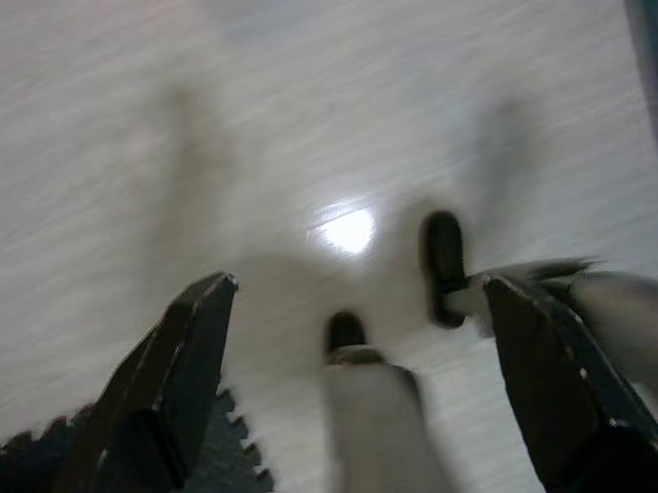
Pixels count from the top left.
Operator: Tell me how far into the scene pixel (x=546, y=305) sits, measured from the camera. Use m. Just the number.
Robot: 0.085
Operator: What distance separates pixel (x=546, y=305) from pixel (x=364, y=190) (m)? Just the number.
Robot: 0.576
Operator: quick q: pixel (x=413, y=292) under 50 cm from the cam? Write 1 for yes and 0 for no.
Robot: 0
